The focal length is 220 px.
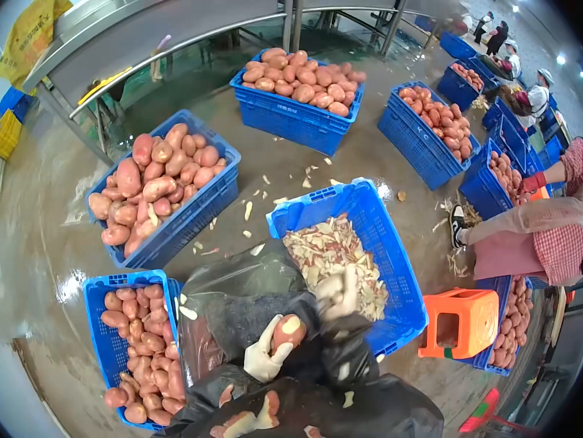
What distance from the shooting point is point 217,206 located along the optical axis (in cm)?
85.8

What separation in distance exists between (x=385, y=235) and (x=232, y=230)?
622mm

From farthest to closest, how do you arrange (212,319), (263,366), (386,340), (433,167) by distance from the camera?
(433,167) > (386,340) > (212,319) > (263,366)

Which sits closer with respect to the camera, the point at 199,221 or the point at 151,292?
the point at 151,292

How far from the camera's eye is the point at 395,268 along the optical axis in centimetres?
73.4

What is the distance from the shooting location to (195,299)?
17.13 inches

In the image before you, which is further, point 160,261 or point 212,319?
point 160,261

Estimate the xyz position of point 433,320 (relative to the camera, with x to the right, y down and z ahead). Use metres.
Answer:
(0.642, 0.446, 0.770)

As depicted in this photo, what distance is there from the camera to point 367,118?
1.266 m

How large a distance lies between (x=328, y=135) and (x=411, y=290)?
749mm

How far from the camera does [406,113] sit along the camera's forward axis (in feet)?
3.159

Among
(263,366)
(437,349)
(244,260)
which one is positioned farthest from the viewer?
(437,349)

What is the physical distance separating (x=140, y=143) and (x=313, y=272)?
812mm

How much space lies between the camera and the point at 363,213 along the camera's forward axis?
0.853 metres

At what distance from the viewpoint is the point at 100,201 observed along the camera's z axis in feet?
1.901

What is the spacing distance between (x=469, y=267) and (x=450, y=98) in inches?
63.59

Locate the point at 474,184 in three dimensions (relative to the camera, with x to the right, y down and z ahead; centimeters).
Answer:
(112.7, -19.8, 100.5)

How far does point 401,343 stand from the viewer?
22.28 inches

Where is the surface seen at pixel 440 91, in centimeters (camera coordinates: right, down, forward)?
(148.0, -121.5, 154.7)

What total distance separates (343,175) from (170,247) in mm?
882

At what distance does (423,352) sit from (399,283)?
47.3cm

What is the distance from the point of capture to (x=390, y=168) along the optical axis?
1140mm
